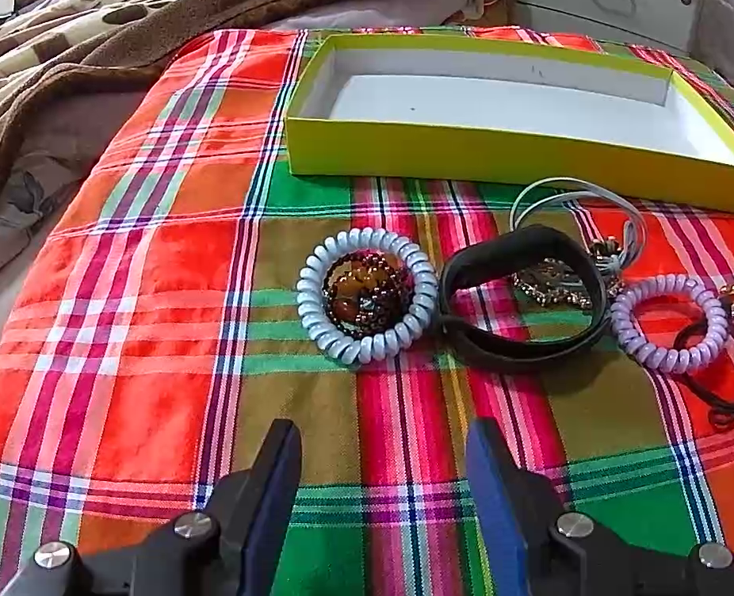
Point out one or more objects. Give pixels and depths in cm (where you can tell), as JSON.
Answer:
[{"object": "plaid cloth", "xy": [151, 315], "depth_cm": 18.8}, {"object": "lilac coil tie", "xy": [670, 323]}, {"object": "black band", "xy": [520, 296]}, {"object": "empty yellow box", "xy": [500, 157], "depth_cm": 23.2}, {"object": "pale blue coil tie", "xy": [367, 294]}]

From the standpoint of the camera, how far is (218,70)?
35.1 cm

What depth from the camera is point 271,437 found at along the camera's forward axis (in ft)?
0.36

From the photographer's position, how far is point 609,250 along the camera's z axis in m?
0.18

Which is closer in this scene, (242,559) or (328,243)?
(242,559)

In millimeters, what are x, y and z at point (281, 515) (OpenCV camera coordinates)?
(-18, 46, 95)

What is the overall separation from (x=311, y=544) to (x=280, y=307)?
0.10m

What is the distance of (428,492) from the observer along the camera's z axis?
0.14 meters

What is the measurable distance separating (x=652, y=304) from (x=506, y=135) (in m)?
0.11

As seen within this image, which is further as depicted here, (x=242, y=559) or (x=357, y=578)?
(x=357, y=578)

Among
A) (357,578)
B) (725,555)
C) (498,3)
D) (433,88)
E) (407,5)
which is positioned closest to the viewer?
(725,555)

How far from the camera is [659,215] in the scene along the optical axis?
0.754 ft

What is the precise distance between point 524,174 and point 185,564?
232 millimetres

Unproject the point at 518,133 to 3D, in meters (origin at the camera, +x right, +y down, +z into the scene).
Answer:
(0.073, -0.080, 0.219)

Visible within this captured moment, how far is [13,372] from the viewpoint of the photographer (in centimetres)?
16.8

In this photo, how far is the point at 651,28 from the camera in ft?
2.41

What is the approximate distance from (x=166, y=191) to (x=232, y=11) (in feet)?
1.35

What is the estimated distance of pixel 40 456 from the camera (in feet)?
0.47
